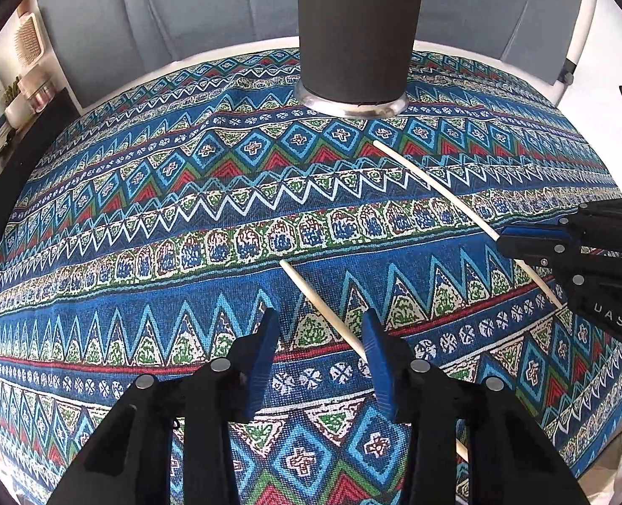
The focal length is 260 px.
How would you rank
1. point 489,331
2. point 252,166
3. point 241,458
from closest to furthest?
point 241,458
point 489,331
point 252,166

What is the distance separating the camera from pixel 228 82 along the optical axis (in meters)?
0.26

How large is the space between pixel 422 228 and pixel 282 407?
131mm

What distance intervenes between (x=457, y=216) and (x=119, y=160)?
30.9cm

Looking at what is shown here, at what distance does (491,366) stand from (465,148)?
7.26 inches

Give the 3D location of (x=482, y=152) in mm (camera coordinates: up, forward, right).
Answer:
(95, 194, 162)

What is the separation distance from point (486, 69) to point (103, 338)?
0.63 metres

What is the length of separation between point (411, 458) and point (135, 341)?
151mm

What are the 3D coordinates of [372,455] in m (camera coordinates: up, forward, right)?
(-0.099, 0.095, 0.029)

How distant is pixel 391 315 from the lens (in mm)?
129

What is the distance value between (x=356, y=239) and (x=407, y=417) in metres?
0.11

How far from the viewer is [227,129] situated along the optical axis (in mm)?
200

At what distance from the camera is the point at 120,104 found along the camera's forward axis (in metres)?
0.27

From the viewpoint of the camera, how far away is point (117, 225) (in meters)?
0.16

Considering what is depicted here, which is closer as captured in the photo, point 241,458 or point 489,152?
point 241,458

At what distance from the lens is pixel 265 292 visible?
13.7 centimetres

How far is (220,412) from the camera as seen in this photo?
58 millimetres

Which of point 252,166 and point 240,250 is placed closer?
point 240,250

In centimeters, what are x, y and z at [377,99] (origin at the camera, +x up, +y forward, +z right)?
(13.9, 20.0, 5.9)

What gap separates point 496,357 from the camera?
11.3 cm

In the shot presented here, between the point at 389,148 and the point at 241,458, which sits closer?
the point at 241,458

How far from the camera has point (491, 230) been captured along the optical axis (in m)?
0.15

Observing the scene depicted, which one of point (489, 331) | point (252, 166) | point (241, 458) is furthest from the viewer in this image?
point (252, 166)
